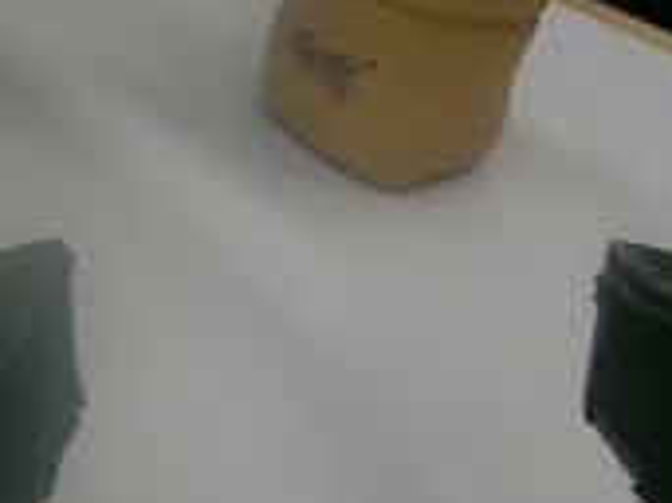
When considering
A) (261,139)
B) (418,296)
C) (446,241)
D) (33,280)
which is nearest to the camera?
(33,280)

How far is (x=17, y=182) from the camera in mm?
237

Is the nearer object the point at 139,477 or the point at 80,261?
the point at 139,477

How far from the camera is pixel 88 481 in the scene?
0.162 meters

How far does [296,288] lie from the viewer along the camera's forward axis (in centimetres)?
22.6

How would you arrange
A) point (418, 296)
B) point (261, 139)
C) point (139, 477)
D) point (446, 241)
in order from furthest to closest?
point (261, 139) → point (446, 241) → point (418, 296) → point (139, 477)

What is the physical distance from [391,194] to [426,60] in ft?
0.147

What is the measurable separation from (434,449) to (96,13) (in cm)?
24.0

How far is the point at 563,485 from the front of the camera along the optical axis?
7.53 inches

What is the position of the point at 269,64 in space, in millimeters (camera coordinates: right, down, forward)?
(-23, -64, 293)

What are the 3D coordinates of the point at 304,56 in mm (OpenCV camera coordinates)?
(-11, -61, 273)

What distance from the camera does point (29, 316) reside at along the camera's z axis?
0.080 m

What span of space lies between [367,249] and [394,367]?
49mm

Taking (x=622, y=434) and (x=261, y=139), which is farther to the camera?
(x=261, y=139)

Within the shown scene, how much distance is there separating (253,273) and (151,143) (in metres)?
0.069

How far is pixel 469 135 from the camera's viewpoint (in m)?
0.276

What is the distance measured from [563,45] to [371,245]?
0.226 metres

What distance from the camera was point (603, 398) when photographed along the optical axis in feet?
0.340

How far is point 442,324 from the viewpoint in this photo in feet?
0.749

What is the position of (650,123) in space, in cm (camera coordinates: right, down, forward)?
(13.1, -5.3, 37.1)

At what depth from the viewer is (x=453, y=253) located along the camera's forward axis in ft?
0.846

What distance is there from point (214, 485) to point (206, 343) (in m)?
0.041

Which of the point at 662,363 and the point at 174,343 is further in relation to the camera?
the point at 174,343
